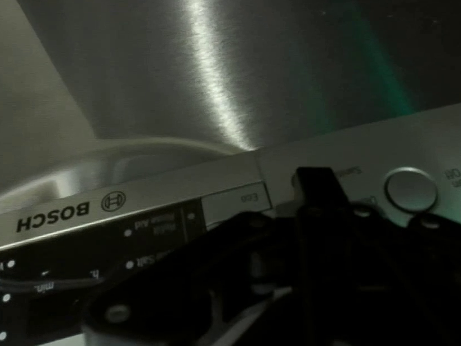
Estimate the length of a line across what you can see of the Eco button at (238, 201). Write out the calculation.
Physical size ≈ 2.8 cm
Endpoints: (203, 213), (266, 193)
Size in the image = √((266 − 203)² + (213 − 193)²) = 66 px
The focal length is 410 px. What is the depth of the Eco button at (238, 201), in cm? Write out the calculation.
Distance = focal length × physical size / size in the image = 410 × 2.8 / 66 = 17.4 cm
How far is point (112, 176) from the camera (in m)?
0.23
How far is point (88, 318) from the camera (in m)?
0.08
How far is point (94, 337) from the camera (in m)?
0.08
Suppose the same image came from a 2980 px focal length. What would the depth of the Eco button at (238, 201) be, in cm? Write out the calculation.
Distance = focal length × physical size / size in the image = 2980 × 2.8 / 66 = 126.4 cm
